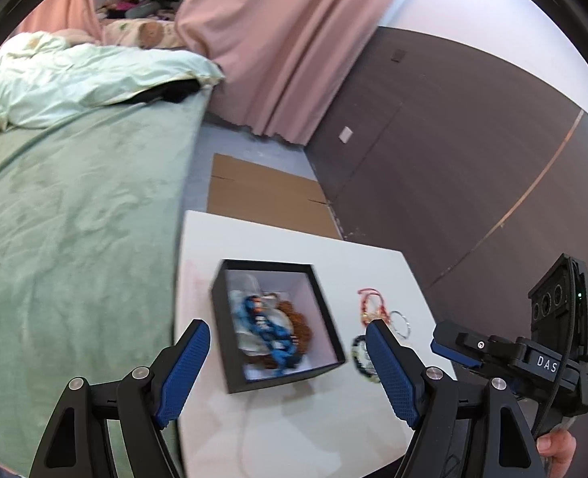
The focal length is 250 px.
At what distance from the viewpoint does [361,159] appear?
1247mm

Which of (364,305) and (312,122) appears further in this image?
(312,122)

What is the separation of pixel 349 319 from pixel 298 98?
1.562 metres

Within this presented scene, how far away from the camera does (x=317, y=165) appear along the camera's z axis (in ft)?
5.386

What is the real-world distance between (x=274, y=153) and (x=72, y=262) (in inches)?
61.73

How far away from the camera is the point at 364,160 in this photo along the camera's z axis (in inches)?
48.05

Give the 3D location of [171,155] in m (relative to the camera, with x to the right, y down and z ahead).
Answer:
(-0.227, -0.160, 0.405)

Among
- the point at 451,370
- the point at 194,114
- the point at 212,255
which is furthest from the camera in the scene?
the point at 194,114

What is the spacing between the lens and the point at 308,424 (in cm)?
20.0

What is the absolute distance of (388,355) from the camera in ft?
0.274

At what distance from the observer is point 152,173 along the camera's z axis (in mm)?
347

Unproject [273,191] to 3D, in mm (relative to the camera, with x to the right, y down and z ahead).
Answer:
(-105, -253, 1298)

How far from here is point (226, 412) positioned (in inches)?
6.99

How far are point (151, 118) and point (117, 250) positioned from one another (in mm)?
397

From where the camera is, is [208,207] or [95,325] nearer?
[95,325]

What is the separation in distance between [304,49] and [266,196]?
39.04 inches

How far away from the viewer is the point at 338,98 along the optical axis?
152.8 cm

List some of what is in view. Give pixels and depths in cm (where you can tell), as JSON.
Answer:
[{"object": "blue bracelet", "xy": [268, 330]}, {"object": "dark panelled wall", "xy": [465, 157], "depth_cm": 70.6}, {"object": "black open jewelry box", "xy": [324, 310], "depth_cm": 24.8}, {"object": "white table", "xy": [296, 427], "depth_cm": 19.3}, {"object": "silver ring", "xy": [401, 322]}, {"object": "green cover", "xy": [55, 234]}]
